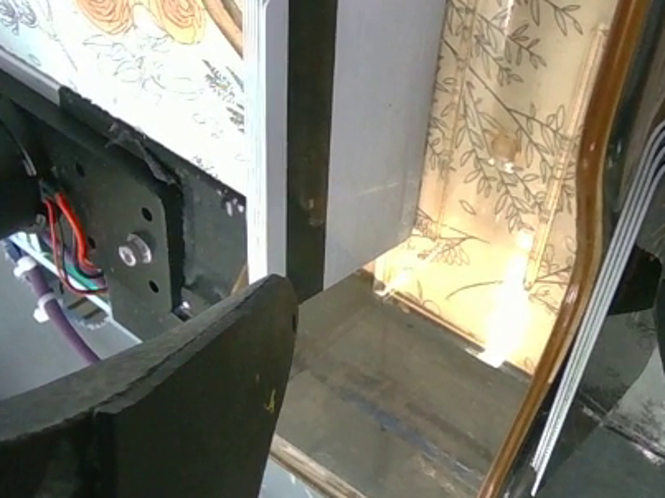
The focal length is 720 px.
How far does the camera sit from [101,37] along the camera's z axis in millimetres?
277

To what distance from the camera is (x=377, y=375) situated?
0.242 metres

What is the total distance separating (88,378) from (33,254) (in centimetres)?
34.3

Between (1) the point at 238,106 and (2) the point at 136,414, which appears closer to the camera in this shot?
(2) the point at 136,414

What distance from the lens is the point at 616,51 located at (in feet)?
0.272

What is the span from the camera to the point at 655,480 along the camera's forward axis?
20.2 centimetres

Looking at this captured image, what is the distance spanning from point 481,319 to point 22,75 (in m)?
0.227

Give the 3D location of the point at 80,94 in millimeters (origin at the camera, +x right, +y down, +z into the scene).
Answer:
(-99, -63, 308)

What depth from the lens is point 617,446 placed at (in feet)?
0.673

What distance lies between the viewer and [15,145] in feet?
1.062

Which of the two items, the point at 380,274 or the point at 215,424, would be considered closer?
the point at 215,424

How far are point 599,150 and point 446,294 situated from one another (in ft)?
0.431

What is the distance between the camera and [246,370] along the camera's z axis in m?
0.124

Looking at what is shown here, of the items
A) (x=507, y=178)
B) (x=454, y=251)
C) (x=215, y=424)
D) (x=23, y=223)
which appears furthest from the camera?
(x=23, y=223)

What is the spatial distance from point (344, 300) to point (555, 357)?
0.115 m

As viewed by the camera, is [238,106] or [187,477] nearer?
[187,477]

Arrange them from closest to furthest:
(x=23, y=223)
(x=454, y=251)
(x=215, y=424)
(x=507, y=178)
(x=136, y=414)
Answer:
(x=136, y=414) → (x=215, y=424) → (x=507, y=178) → (x=454, y=251) → (x=23, y=223)

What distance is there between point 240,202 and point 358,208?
90mm

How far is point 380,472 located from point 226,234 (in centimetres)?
12.1

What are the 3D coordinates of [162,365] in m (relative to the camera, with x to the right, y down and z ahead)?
(-0.022, 0.015, 0.102)

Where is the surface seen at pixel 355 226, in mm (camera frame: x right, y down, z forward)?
(7, -6, 194)

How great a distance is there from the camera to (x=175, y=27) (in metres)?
0.246

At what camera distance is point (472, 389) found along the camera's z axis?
234mm
